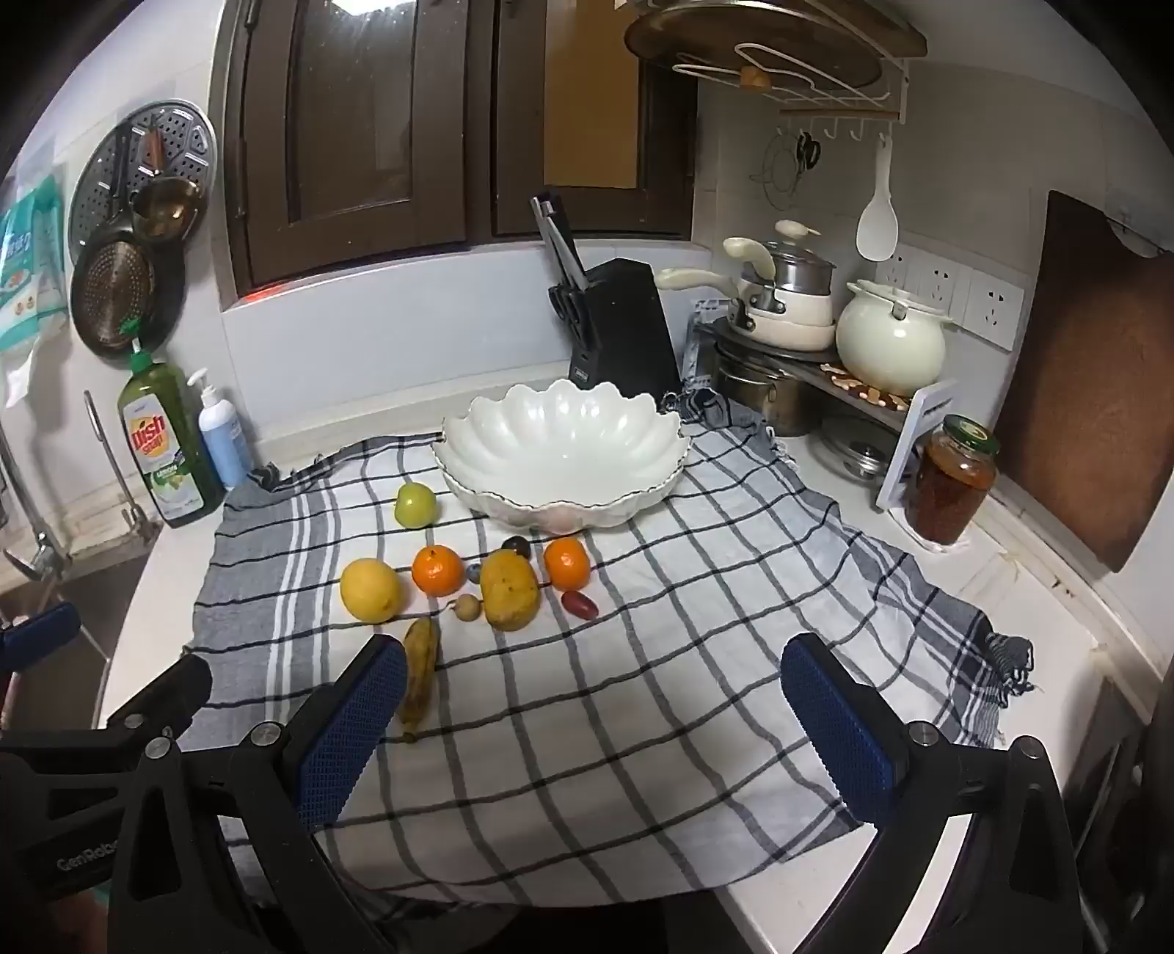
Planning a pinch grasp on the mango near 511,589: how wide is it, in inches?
Approximately 1.9 inches
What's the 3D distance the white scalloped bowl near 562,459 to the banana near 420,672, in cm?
Approximately 33.6 centimetres
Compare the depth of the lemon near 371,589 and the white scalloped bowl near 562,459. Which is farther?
The white scalloped bowl
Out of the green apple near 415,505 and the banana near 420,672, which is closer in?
The banana
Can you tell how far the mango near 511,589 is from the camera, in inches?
Approximately 14.2 inches
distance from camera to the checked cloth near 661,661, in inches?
Approximately 13.5 inches
